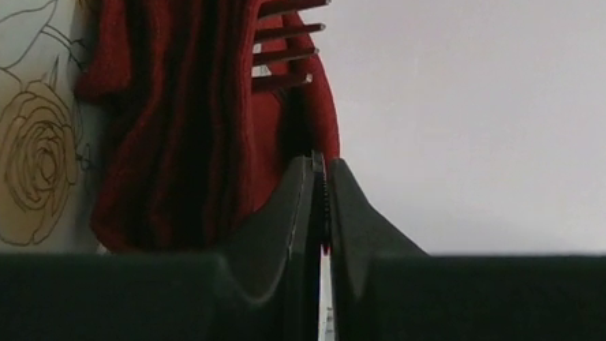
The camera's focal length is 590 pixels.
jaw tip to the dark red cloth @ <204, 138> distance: 4.2 centimeters
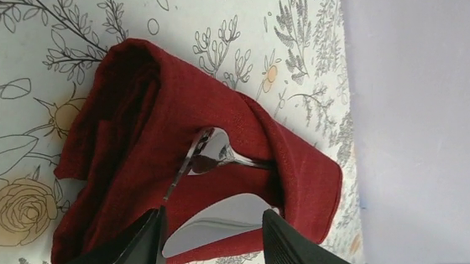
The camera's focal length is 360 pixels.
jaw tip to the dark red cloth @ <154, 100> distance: 5.1 centimeters
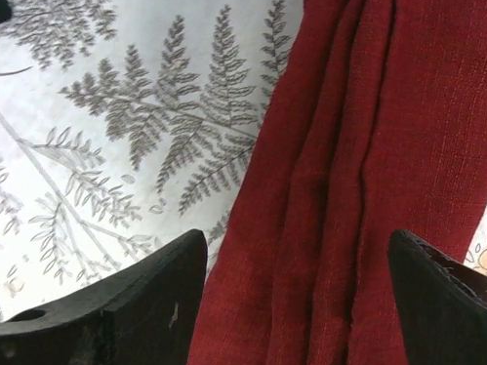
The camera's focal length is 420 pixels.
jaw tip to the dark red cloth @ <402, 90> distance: 6.5 centimeters
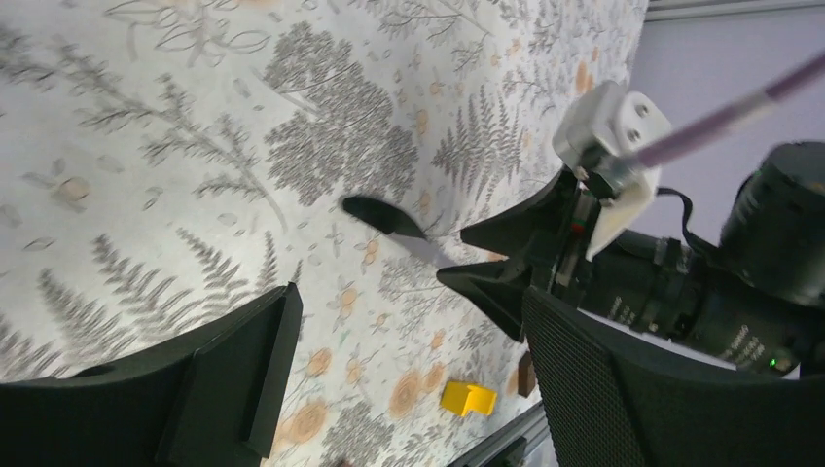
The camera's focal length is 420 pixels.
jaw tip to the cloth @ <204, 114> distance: 11.5 centimeters
